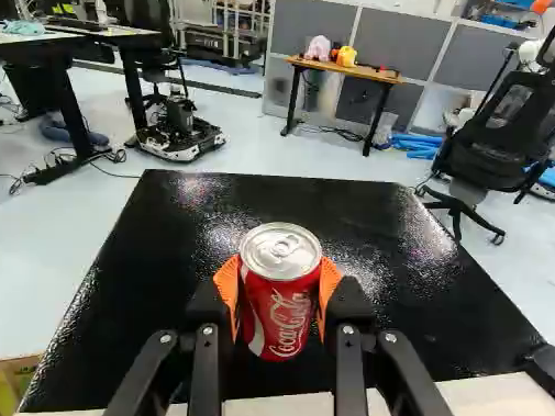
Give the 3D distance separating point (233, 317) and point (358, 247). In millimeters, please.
Roughly 235 mm in a straight line.
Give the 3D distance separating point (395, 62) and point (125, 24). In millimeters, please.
Roughly 2420 mm in a straight line.
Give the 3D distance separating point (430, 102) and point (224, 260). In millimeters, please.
Roughly 3215 mm in a straight line.
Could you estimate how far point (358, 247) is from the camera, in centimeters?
Somewhere near 34.4 cm.
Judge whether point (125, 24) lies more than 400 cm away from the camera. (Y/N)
N
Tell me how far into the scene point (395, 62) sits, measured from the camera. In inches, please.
That's 105.7 in.
